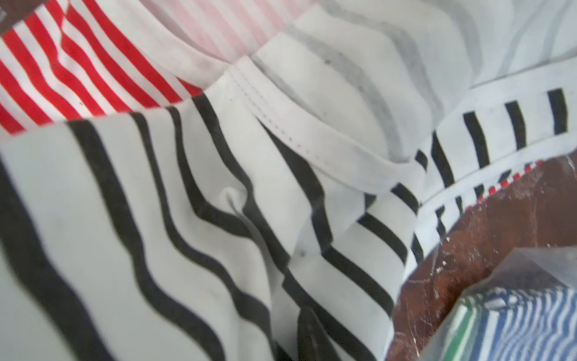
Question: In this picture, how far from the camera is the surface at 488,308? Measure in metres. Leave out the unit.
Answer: 0.229

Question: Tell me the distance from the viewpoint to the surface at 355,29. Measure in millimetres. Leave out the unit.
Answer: 101

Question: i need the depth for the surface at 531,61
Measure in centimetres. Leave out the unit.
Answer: 13.4

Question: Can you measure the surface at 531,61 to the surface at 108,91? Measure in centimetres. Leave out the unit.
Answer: 17.3

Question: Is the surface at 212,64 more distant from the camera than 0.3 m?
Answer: Nope.

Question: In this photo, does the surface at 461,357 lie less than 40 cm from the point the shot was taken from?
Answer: Yep.

